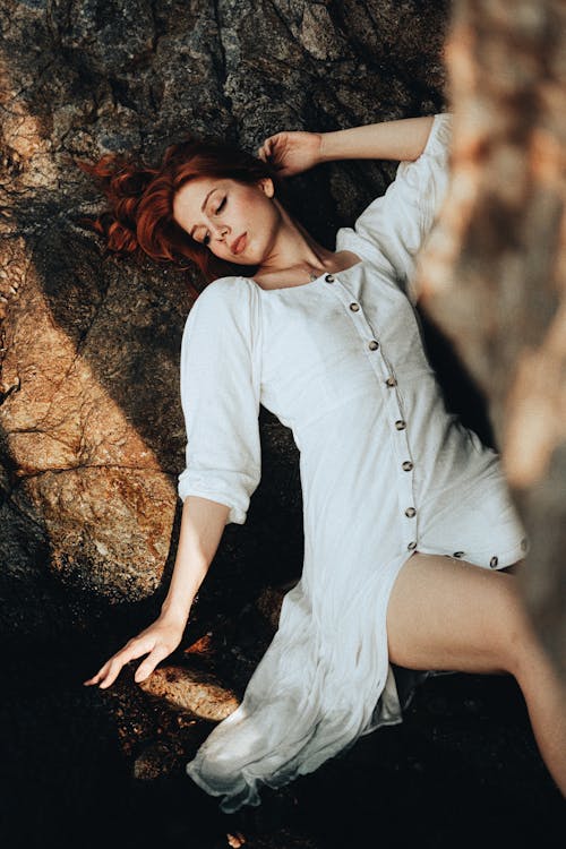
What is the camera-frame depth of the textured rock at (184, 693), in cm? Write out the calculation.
Opposite edges: (153, 673), (234, 710)
True size across the line of sight ≈ 28.9 cm
Size in the image = √((234 - 153)² + (710 - 673)²) = 89 px
Focal length ≈ 800 px
Depth = focal length · true size / size in the image = 800 · 28.9 / 89 = 259.8 cm
